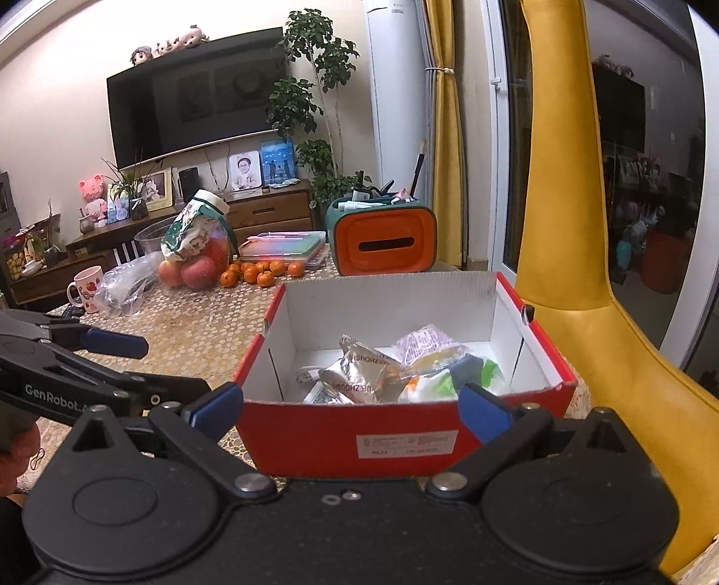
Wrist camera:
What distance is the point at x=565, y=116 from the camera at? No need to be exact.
Maybe 14 inches.
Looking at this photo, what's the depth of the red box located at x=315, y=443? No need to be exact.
10 inches, roughly.
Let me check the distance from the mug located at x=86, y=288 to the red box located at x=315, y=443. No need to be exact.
Approximately 28 inches.
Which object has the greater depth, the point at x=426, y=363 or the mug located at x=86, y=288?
The more distant is the mug located at x=86, y=288.
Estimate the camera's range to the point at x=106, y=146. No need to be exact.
Looks like 62 inches.
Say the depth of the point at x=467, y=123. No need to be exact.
56 inches or so.
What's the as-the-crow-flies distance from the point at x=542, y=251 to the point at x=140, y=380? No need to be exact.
Just about 21 inches.
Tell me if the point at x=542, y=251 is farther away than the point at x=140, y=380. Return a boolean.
true
